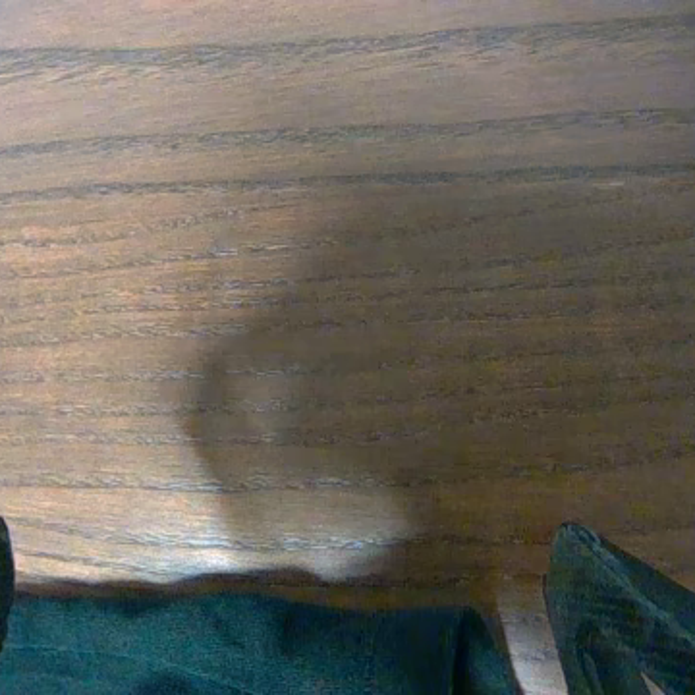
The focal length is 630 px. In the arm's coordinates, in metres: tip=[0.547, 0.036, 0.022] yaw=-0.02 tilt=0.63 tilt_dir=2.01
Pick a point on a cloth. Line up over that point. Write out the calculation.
Cloth: at (221, 645)
Where the gripper would land: (322, 542)
Offset right in the image ≈ -0.019 m
Offset up in the image ≈ -0.019 m
Image right, in the arm's axes = (cos(yaw), sin(yaw)) = (cos(-0.02), sin(-0.02)) = (1.000, -0.020)
Image up, in the arm's axes = (-sin(yaw), cos(yaw)) = (0.020, 1.000)
Move = offset right × image right + offset up × image up = -0.019 × (1.000, -0.020) + (-0.019) × (0.020, 1.000) = (-0.019, -0.019) m
New position = tip + move = (0.547, 0.036) + (-0.019, -0.019) = (0.528, 0.017) m
Distance to move = √((-0.019)² + (-0.019)²) = 0.027 m
Lined up before moving (within 0.02 m)? 0.027 ≥ 0.02, so no
